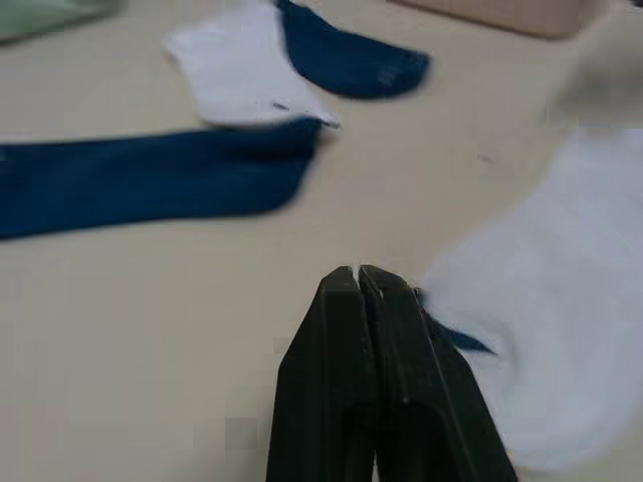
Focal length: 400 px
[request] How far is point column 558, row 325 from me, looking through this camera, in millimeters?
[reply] Approx. 151 mm
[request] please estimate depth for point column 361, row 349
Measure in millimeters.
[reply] Approx. 63 mm
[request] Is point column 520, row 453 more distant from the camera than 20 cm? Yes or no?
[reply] No
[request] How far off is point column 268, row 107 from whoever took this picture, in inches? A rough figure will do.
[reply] Approx. 10 in
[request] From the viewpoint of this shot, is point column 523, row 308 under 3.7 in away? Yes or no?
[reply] No
